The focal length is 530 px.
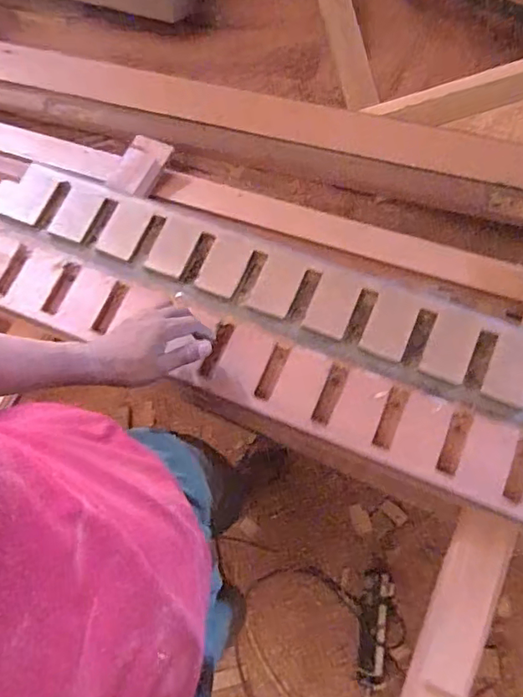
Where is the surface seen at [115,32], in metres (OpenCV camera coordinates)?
(-0.301, -0.657, 1.114)

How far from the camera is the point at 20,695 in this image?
23.0 centimetres

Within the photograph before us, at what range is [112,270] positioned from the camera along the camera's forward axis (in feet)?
2.582

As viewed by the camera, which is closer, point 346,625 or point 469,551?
point 469,551

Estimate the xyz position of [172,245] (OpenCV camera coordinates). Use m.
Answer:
(-0.129, -0.152, 0.785)

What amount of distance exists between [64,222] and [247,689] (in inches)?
46.46

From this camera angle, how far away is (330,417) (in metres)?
0.673

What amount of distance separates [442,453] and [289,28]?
0.911 m

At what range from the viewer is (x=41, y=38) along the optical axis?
1174 mm

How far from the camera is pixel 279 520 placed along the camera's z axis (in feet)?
4.779

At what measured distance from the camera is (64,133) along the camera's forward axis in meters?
1.086

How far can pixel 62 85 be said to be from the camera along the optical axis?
1.102m

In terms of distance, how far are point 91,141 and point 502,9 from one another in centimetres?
88.8

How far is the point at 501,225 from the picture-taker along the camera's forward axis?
89.5 centimetres

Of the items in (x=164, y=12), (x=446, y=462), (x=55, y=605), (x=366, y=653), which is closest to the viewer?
(x=55, y=605)

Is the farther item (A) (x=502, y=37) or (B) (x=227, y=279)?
(A) (x=502, y=37)

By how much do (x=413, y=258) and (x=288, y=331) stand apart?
0.301 m

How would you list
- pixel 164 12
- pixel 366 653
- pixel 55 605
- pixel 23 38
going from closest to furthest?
1. pixel 55 605
2. pixel 164 12
3. pixel 23 38
4. pixel 366 653

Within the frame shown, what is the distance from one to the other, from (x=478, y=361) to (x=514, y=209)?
352mm

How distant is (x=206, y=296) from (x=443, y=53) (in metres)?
0.869

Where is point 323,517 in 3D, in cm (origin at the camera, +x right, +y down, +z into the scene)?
(17.2, 46.4, 144.1)

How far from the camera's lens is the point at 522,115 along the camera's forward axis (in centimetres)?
95.6

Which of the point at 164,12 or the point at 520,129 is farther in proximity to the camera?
the point at 164,12
